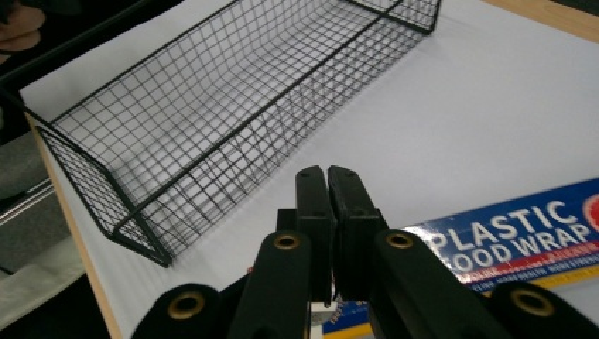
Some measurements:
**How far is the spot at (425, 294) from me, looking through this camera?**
The range from the camera to the spot at (425, 294) is 5.1 cm.

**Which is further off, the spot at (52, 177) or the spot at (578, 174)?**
Between the spot at (52, 177) and the spot at (578, 174), the object deeper in the scene is the spot at (52, 177).

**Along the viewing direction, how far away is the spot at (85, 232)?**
From where the picture was taken, the spot at (85, 232) is about 28.0 cm away.

